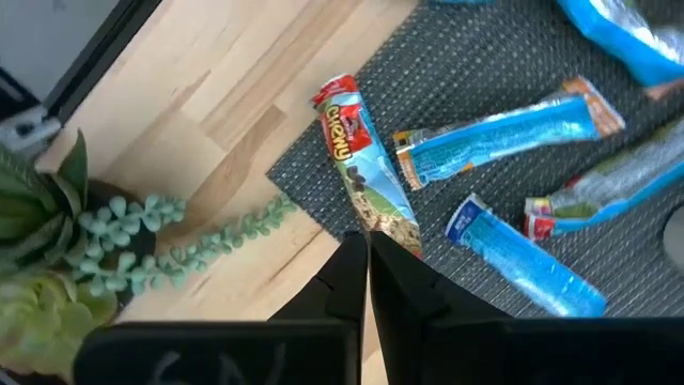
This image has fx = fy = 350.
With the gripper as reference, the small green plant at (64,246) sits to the left.
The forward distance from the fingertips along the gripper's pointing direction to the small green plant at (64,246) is fifty-seven millimetres.
